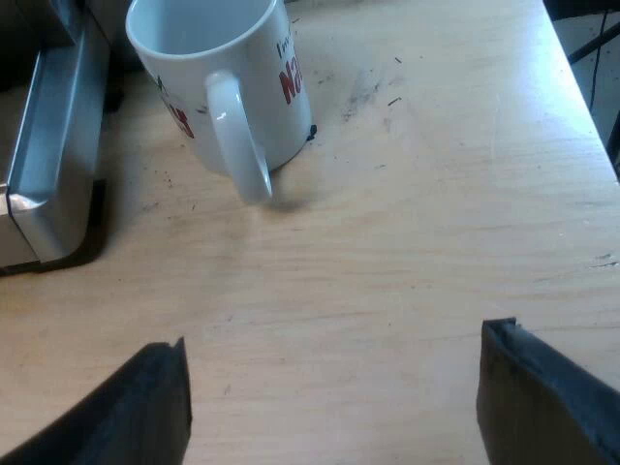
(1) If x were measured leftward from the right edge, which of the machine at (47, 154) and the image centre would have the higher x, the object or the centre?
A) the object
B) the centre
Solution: A
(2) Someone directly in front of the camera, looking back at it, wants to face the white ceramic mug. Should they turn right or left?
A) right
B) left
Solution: A
